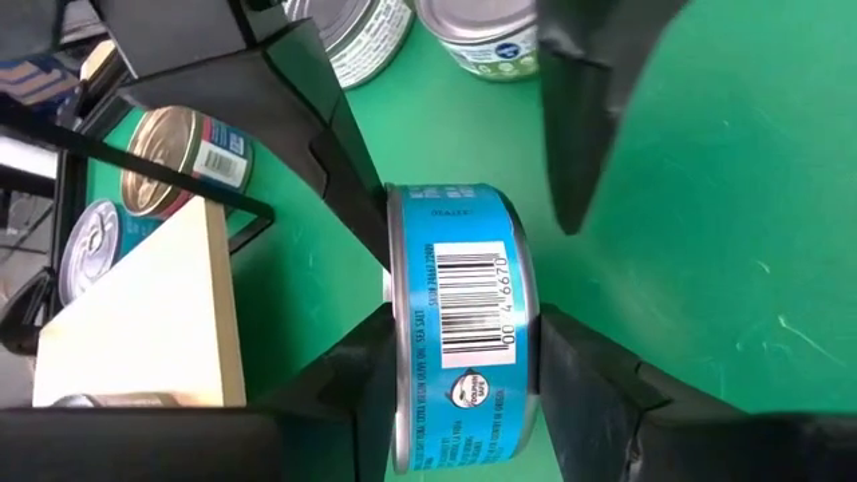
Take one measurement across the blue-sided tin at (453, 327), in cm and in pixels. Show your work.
True span ≈ 3.1 cm
Endpoints: (397, 329), (536, 326)
Span in the image = sqrt((536 - 397)^2 + (329 - 326)^2) = 139 px
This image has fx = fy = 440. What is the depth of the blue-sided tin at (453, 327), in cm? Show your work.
Depth = focal length * true span / span in the image = 440 * 3.1 / 139 = 9.8 cm
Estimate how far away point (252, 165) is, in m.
0.290
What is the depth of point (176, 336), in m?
0.213
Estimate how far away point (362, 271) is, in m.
0.217
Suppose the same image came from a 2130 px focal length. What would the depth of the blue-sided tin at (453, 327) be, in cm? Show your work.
Depth = focal length * true span / span in the image = 2130 * 3.1 / 139 = 47.5 cm
